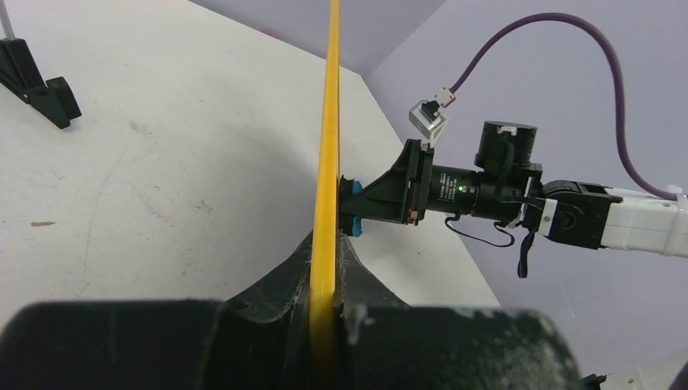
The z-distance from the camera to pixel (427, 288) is 558 millimetres.
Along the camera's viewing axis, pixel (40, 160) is 256 millimetres out.
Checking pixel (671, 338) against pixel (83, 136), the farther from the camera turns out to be pixel (671, 338).
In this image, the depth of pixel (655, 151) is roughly 600 millimetres.
